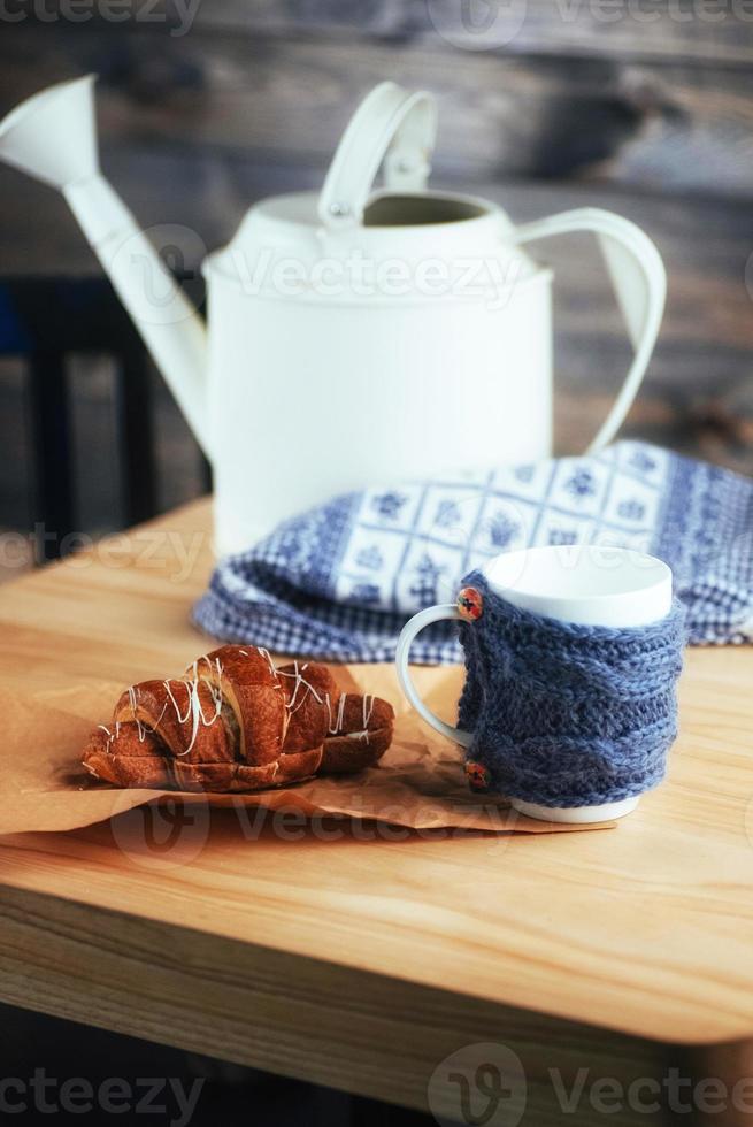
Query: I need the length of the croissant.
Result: Roughly 13.4 centimeters
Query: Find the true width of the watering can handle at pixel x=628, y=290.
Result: Roughly 8.4 centimeters
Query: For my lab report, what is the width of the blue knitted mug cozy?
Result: Roughly 9.2 centimeters
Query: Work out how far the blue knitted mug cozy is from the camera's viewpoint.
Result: Roughly 86.6 centimeters
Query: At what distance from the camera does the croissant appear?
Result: Roughly 90.0 centimeters
